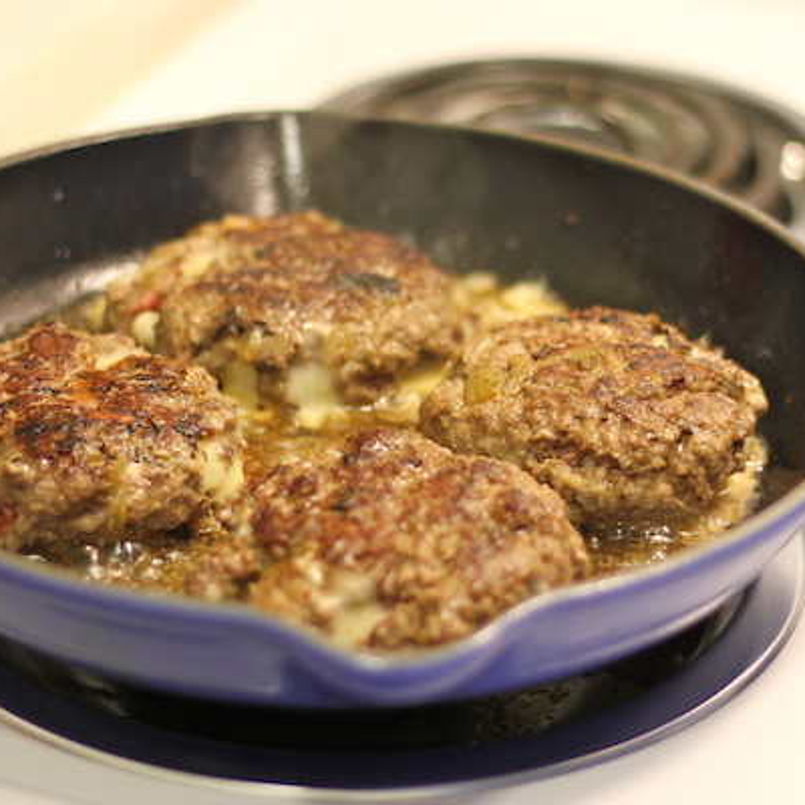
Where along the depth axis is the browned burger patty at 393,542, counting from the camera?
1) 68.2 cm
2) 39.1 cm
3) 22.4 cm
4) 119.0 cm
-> 2) 39.1 cm
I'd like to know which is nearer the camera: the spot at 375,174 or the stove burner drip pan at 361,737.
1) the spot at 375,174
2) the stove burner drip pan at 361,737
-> 2) the stove burner drip pan at 361,737
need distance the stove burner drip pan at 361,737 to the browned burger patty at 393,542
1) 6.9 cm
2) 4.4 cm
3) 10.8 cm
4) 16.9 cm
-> 2) 4.4 cm
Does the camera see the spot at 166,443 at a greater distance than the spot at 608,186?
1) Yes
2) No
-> 2) No
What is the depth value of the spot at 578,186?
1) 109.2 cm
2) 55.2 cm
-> 2) 55.2 cm
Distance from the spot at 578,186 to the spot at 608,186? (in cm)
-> 1.1 cm
